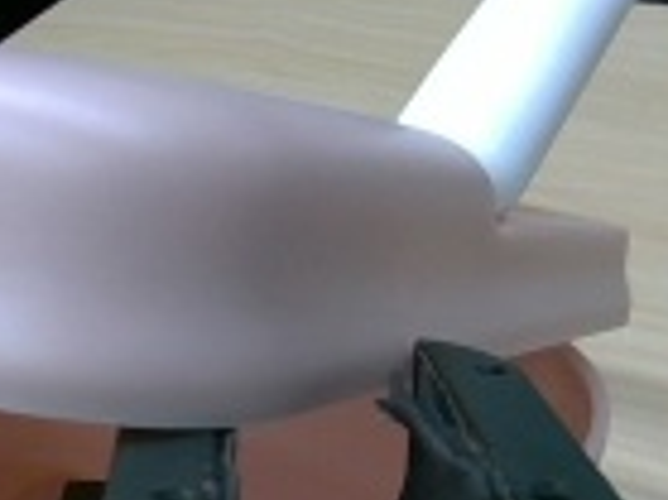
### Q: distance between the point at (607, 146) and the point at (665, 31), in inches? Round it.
The vector from the point at (607, 146) to the point at (665, 31) has a length of 4 in.

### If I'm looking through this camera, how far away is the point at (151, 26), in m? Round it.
Measured from the camera, the point at (151, 26) is 0.65 m away.

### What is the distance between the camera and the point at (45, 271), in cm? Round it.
Looking through the camera, the point at (45, 271) is about 8 cm away.

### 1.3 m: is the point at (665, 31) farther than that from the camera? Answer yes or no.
no

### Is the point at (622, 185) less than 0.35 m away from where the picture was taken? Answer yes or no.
no

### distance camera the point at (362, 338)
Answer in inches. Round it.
The point at (362, 338) lies at roughly 4 in from the camera.

